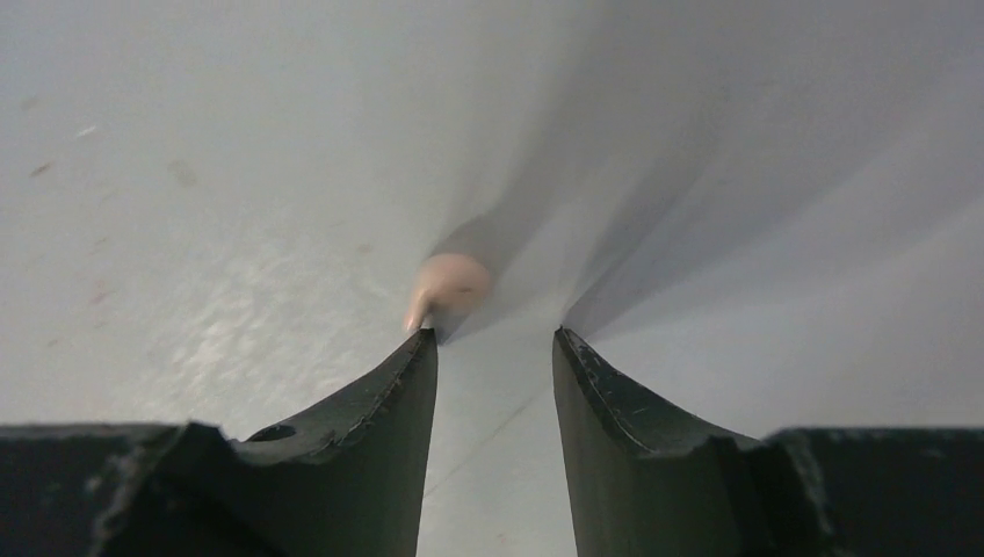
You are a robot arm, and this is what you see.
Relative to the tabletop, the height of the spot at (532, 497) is 0.0 cm.
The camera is 12.0 cm above the tabletop.
